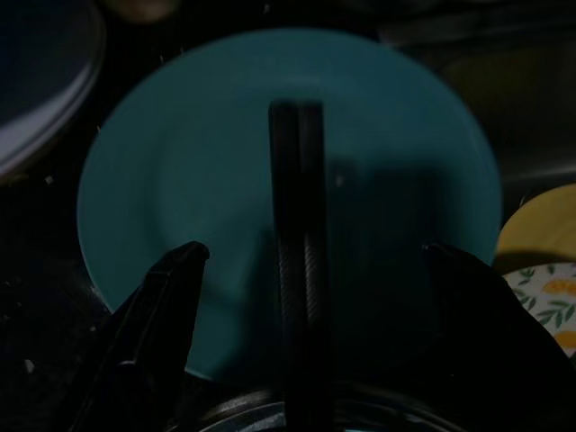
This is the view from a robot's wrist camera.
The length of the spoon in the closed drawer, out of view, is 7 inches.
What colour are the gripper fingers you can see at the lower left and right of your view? The gripper fingers are black.
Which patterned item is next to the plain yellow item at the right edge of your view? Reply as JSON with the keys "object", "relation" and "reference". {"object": "white item with a leaf and orange pattern", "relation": "next to", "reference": "plain yellow item"}
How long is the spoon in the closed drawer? 7 inches
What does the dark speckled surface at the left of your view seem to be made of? It seems to be made of stone, like a granite countertop.
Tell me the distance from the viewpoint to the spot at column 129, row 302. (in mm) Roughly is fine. 80
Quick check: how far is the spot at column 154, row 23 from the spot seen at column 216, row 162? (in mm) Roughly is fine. 146
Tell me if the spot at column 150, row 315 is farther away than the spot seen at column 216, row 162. No.
